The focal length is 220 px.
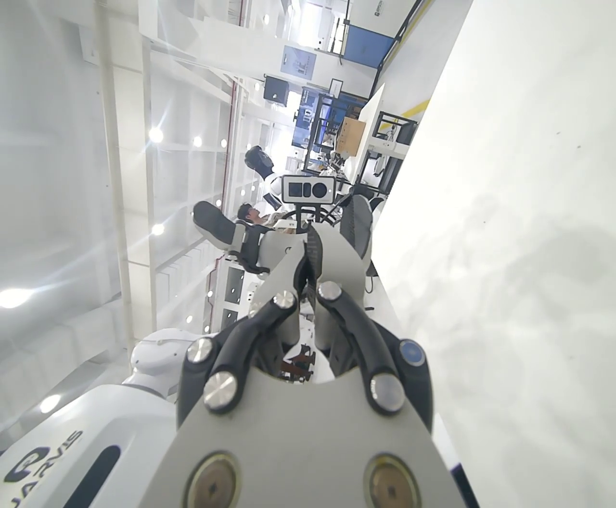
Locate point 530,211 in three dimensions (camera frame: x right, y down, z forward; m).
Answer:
(0.186, -0.023, 0.193)

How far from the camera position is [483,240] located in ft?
0.777

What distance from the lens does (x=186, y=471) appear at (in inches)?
1.81

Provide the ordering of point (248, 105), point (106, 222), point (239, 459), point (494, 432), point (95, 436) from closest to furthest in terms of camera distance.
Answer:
point (239, 459) → point (494, 432) → point (95, 436) → point (106, 222) → point (248, 105)

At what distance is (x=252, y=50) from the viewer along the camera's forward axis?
3.291 m

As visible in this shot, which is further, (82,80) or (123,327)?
(123,327)

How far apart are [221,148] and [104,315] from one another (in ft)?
11.447

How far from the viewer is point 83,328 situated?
9.962ft

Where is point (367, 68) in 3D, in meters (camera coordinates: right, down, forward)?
(0.855, -3.276, 4.141)

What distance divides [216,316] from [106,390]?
209.15 inches

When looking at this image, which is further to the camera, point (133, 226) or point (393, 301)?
point (133, 226)

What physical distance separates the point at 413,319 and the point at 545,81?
0.315 metres

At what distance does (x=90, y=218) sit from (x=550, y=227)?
4130mm

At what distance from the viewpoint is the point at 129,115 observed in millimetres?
2571

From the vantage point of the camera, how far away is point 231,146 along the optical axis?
4.512m

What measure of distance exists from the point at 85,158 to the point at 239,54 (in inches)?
100.19

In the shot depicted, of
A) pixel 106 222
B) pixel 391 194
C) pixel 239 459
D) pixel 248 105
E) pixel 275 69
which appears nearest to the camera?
pixel 239 459

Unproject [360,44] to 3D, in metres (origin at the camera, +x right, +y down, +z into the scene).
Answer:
(0.638, -3.377, 3.743)

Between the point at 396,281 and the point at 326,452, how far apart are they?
0.401 m

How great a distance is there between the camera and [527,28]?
24.3 cm

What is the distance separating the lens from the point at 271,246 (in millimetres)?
227

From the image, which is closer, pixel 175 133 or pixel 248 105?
pixel 175 133

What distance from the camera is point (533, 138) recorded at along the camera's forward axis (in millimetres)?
205
